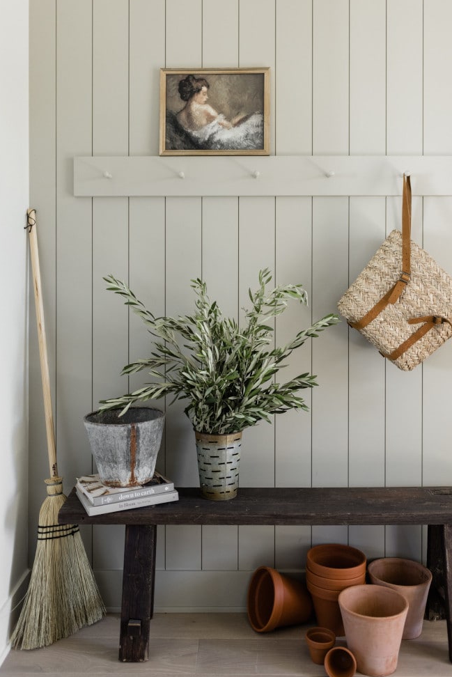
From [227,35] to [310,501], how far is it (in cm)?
150

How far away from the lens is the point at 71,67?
169cm

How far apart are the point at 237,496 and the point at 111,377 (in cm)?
57

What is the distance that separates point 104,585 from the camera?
1.74 meters

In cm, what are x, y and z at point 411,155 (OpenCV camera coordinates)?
(61, -60, 169)

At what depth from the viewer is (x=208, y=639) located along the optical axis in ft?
5.21

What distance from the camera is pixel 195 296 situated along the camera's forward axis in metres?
1.72

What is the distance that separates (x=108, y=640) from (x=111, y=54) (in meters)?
1.86

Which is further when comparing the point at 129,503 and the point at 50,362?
the point at 50,362

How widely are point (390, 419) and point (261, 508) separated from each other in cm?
57

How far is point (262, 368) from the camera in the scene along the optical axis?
1475mm

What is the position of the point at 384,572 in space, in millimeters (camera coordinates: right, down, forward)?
(515, 759, 1673)

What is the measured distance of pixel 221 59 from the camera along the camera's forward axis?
1681mm

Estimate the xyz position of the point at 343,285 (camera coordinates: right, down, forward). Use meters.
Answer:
(0.39, -0.18, 1.72)

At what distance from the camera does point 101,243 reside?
1714 mm

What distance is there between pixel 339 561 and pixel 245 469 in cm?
43

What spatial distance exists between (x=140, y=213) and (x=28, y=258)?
15.8 inches

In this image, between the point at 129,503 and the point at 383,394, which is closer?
the point at 129,503

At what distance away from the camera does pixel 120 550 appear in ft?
5.71

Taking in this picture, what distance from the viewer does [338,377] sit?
173 cm
